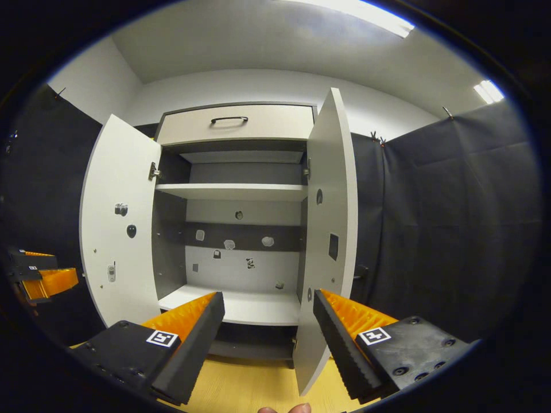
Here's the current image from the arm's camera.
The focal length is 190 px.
The spot at (231, 269) is how far from the camera? No need to be exact.
Answer:
73 cm
The spot at (283, 90) is how far from the camera? No need to be exact.
Answer:
128 cm
The spot at (135, 245) is how far from the camera? No need to be exact.
Answer:
39 cm
The spot at (337, 146) is how far from the camera? No need to be exact.
Answer:
26 cm
The spot at (136, 144) is how far from the camera? No need to be exact.
Answer:
37 cm
The spot at (387, 166) is how far from the camera? No need to be exact.
Answer:
110 cm
Looking at this photo, what's the depth of the spot at (349, 211)? No need to be exact.
Answer:
22 cm
Calculate the distance from the spot at (135, 245) to the spot at (136, 144). No need to be exact.
Answer:
32 cm
